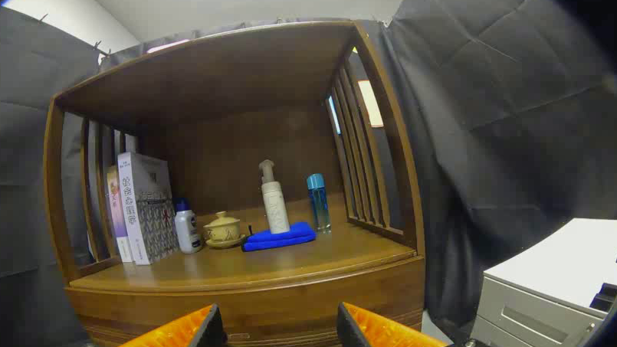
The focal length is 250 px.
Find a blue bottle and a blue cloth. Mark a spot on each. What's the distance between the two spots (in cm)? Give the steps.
Blue bottle: pixel (316, 181), depth ~ 52.9 cm
Blue cloth: pixel (265, 240), depth ~ 47.2 cm
Gap across the image ~ 17.1 cm
Depth gap = 52.9 - 47.2 = 5.7 cm
Total distance = sqrt(gap across the image**2 + depth gap**2) = sqrt(17.1**2 + 5.7**2) = 18.0 cm
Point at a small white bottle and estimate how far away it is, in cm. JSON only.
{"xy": [275, 207], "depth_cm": 54.7}
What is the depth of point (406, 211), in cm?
28.6
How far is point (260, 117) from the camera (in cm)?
63.6
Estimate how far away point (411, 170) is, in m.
0.26
